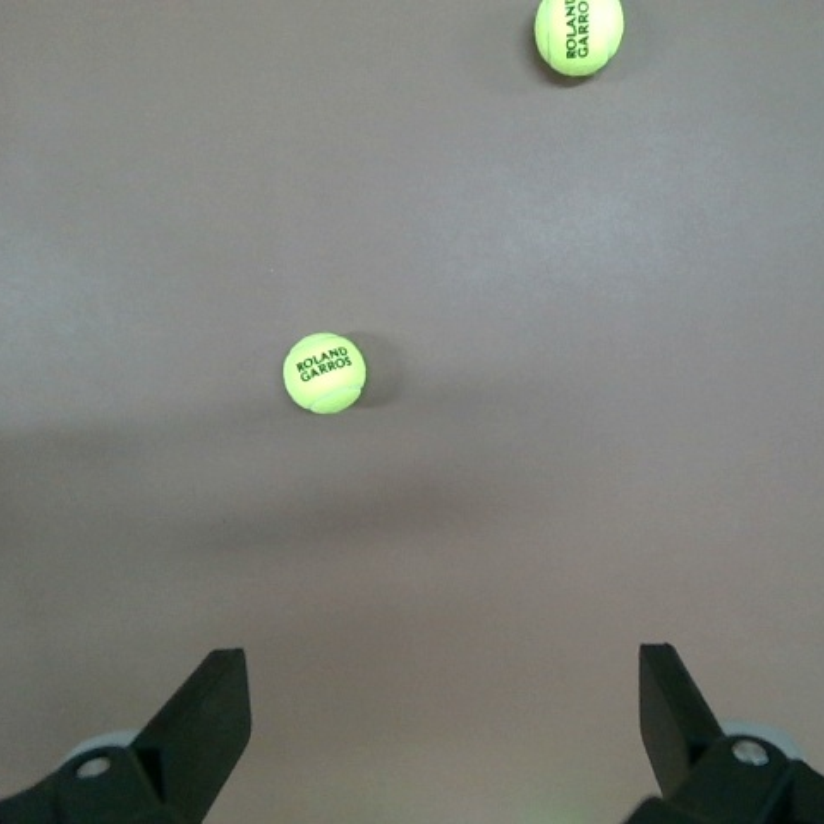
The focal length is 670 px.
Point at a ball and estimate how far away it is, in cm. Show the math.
Position in the image: (325, 368)
Opposite edges: (284, 373), (364, 373)
Size in pixels = 364 - 284 = 80 px
Physical size ≈ 6.5 cm
Distance = focal length * physical size / size in pixels = 670 * 6.5 / 80 = 54.4 cm
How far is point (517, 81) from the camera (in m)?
0.555
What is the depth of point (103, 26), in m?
0.543
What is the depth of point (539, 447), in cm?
61.0
